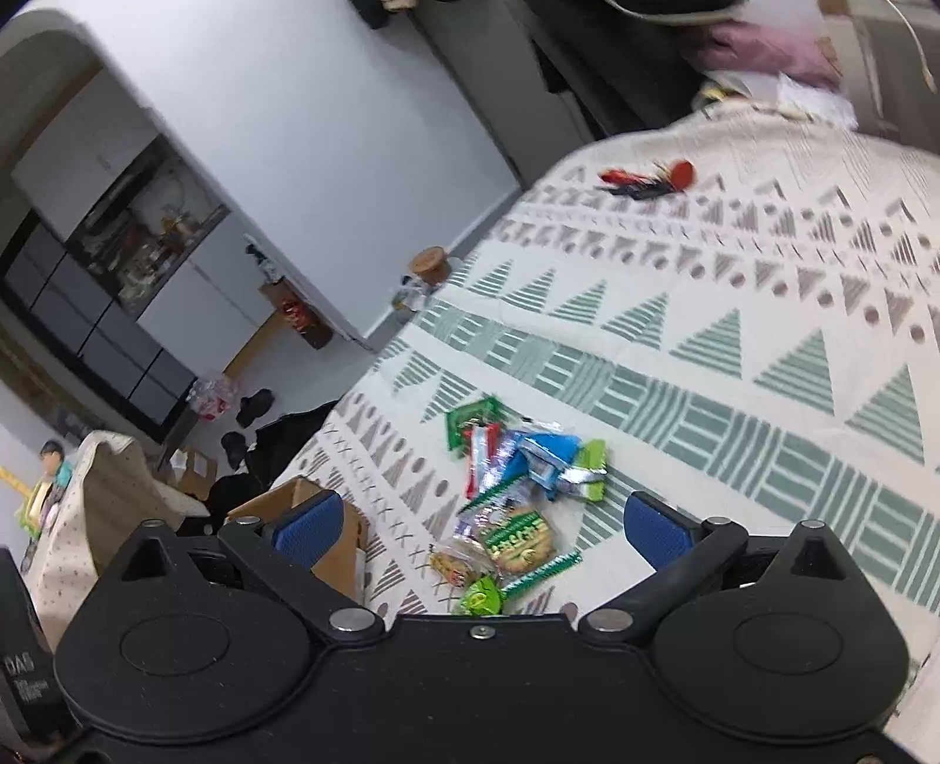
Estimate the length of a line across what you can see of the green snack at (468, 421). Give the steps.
Real span ≈ 5.9 cm
Endpoints: (446, 433), (501, 406)
Span in the image = sqrt((501 - 446)^2 + (433 - 406)^2) = 61 px
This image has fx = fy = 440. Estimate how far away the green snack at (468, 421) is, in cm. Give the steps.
Distance = focal length * real span / span in the image = 440 * 5.9 / 61 = 42.6 cm
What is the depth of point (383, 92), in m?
1.24
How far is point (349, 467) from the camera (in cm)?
51.2
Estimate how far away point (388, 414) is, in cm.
52.3
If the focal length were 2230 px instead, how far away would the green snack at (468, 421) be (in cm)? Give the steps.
Distance = focal length * real span / span in the image = 2230 * 5.9 / 61 = 215.7 cm
